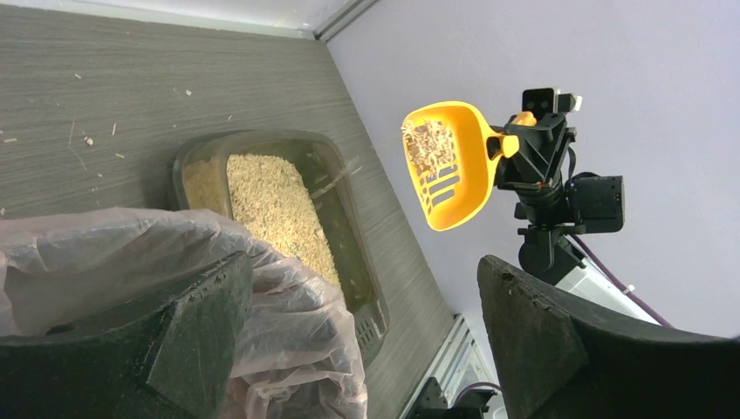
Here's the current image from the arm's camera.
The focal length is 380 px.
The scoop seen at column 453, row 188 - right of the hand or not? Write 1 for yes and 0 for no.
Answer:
1
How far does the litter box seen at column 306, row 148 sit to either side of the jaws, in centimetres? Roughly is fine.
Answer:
9 to the left
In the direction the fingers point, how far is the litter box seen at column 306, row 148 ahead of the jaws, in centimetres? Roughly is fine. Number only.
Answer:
36
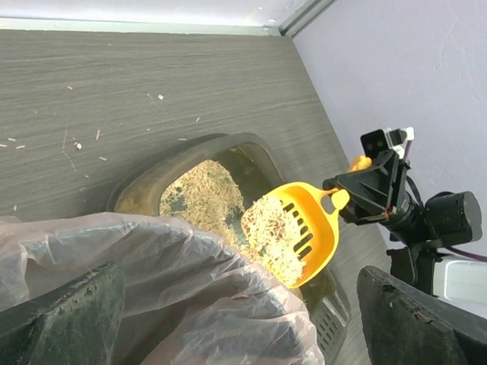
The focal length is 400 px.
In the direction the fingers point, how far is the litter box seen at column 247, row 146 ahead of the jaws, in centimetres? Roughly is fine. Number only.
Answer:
33
